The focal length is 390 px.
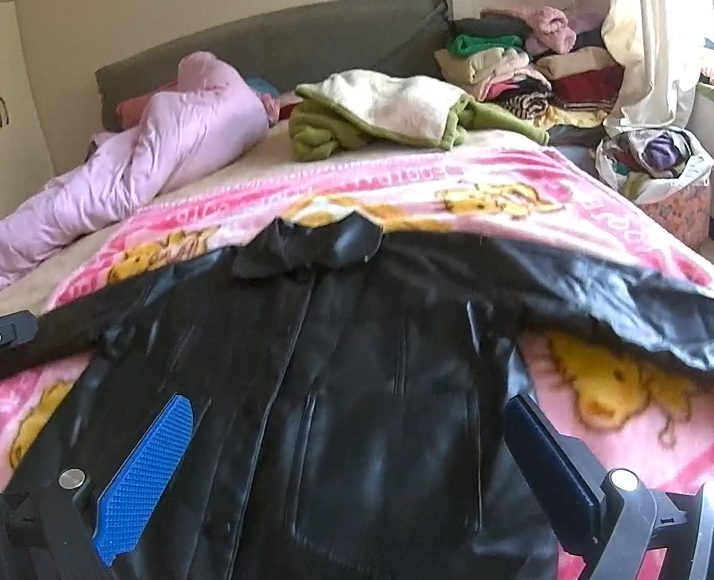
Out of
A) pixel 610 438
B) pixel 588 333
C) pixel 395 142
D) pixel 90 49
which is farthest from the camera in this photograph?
pixel 90 49

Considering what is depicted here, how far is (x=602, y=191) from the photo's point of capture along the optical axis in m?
0.592

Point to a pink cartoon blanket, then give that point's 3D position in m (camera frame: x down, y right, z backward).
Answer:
[632,431], at (0.113, 0.220, -0.233)

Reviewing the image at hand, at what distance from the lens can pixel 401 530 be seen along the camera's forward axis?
0.207 metres

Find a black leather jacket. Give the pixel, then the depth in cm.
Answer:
[364, 413], 28.9 cm

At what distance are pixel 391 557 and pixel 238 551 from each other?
0.333 ft

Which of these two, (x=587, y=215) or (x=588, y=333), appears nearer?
(x=588, y=333)

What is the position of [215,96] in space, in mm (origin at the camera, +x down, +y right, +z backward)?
(-619, -449, -1053)

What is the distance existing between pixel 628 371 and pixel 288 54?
2117 millimetres

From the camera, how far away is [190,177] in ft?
3.383

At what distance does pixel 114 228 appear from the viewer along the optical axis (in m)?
0.851

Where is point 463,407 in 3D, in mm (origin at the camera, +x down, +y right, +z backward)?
(90, 82, -278)

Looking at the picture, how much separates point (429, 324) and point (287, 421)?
162mm

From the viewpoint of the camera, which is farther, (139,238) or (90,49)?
(90,49)

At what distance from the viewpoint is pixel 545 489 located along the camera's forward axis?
0.261ft

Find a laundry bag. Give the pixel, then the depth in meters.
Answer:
(657, 161), 1.103 meters

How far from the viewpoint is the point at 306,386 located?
1.058ft

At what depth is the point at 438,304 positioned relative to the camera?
38.0 cm

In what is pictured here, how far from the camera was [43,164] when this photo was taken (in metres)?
2.058

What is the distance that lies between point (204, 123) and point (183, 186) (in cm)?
20.2
